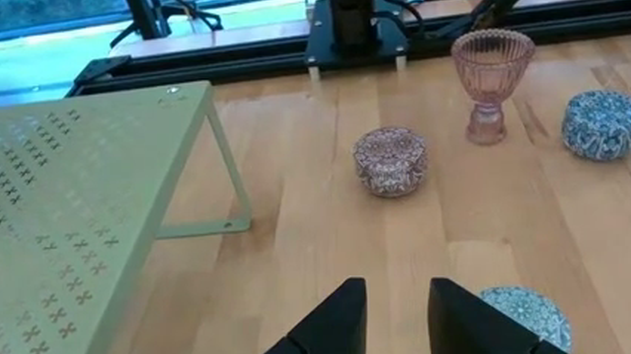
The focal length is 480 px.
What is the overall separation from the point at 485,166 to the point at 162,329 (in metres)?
0.31

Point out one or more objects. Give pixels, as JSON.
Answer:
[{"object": "blue cup", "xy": [523, 313]}]

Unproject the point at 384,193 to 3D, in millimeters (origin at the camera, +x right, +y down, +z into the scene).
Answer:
(61, 15, 417)

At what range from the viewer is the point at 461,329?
0.08 metres

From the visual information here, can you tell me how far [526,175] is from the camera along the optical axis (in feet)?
1.38

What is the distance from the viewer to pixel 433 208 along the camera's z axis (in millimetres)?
410

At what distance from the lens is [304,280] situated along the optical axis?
1.233ft

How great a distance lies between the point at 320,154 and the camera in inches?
19.71

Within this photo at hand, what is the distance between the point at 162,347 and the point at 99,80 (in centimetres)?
46.7

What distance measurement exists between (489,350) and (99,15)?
12.164 ft

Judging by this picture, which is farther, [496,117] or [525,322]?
[496,117]

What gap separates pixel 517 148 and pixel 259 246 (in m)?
0.26

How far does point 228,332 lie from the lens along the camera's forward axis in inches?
13.79

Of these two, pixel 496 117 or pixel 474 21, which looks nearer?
pixel 496 117

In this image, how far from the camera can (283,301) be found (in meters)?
0.36

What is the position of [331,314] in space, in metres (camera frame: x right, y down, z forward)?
(0.003, 0.024, 0.082)

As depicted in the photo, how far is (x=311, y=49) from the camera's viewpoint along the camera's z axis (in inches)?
24.71

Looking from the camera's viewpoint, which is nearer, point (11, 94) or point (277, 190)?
point (277, 190)
